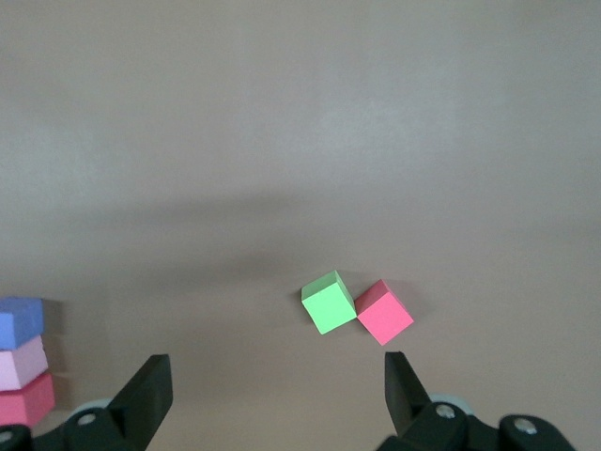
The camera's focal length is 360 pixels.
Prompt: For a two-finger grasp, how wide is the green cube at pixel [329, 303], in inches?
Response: 2.5 inches

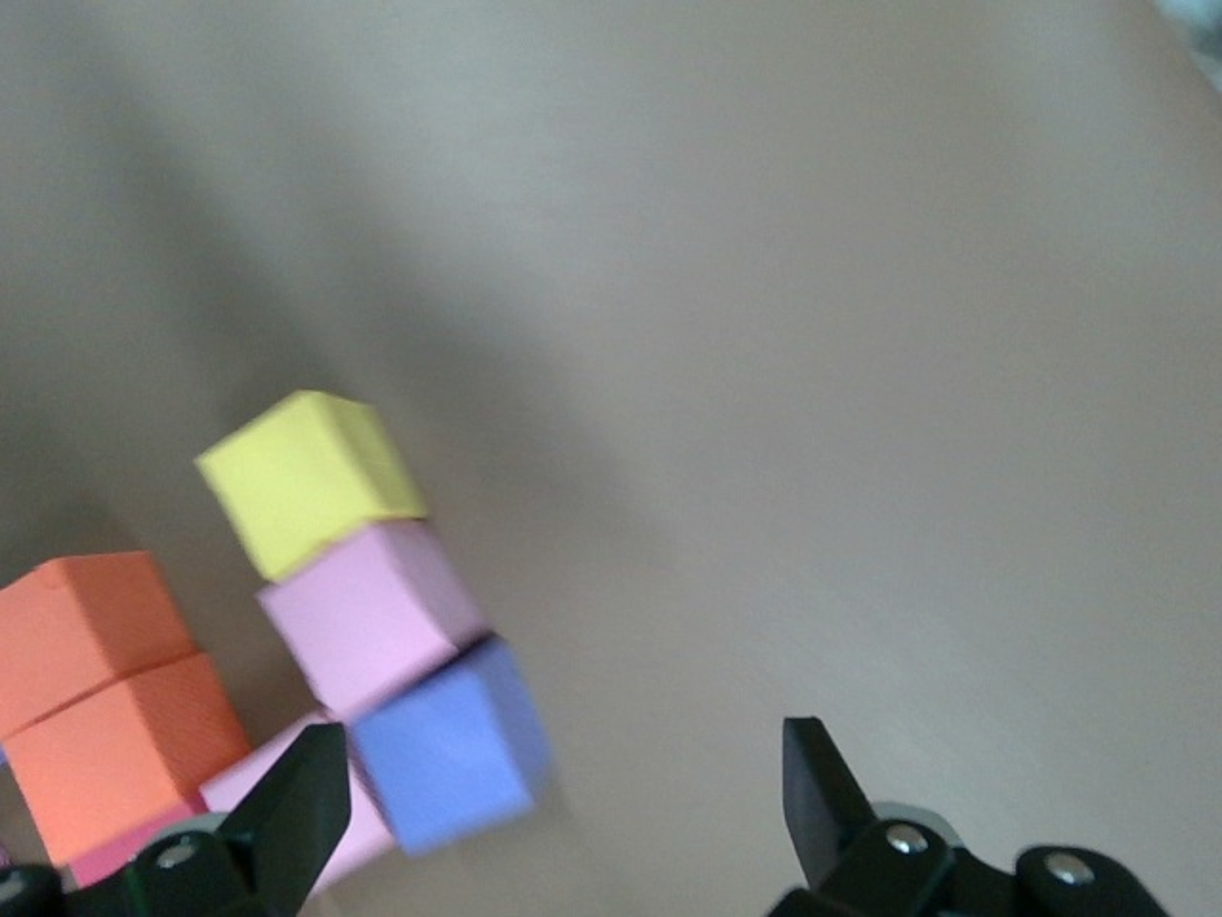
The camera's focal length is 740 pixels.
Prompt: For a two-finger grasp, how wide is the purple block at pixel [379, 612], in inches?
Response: 3.4 inches

